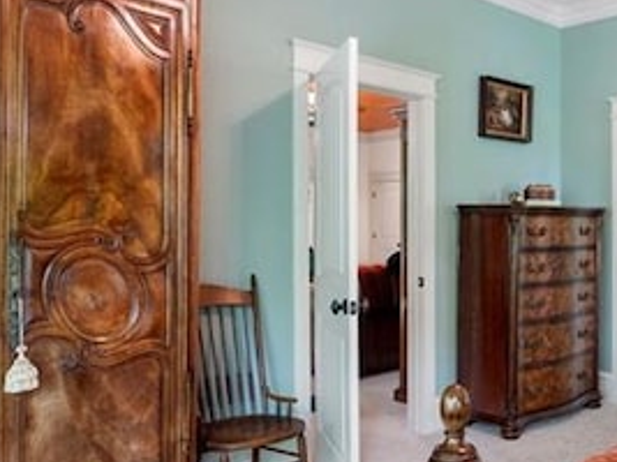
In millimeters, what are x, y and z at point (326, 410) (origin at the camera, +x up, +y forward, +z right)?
(-807, 3101, 101)

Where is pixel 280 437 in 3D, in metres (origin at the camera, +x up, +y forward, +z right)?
(-0.79, 2.68, -0.09)

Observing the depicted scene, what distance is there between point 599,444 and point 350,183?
6.81ft

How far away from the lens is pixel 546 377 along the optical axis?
12.5 ft

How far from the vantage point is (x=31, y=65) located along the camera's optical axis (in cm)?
222

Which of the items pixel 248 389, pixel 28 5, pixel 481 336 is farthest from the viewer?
pixel 481 336

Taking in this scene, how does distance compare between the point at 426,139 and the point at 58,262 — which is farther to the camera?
the point at 426,139

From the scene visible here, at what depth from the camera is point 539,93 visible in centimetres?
447

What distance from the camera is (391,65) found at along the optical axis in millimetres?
3716

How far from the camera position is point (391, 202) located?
8.15 metres

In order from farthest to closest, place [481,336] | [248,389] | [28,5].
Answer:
[481,336], [248,389], [28,5]

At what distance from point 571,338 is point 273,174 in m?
2.09

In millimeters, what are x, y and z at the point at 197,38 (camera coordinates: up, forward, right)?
(670, 2548, -355)

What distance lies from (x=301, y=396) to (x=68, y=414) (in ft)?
4.08

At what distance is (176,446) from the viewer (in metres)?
2.47

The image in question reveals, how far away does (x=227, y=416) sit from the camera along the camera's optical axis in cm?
303

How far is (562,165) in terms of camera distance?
456 centimetres

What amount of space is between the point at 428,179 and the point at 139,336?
2.08 meters

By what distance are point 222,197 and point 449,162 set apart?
1508 mm

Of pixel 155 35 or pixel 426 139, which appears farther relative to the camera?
pixel 426 139

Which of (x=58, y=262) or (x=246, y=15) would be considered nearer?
(x=58, y=262)

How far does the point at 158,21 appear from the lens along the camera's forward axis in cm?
246

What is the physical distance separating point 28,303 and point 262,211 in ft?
4.15
